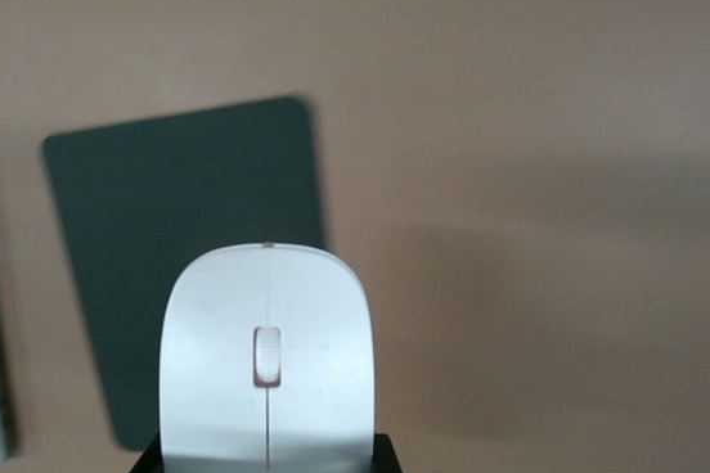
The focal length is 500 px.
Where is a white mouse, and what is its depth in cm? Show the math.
Pixel: (265, 390)
Edges: (160, 416), (373, 416)
Span in the image = 373 - 160 = 213 px
Actual span: about 5.5 cm
Distance = focal length * actual span / span in the image = 500 * 5.5 / 213 = 12.9 cm
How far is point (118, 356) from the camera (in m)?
0.315
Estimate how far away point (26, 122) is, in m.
0.285
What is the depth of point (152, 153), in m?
0.274
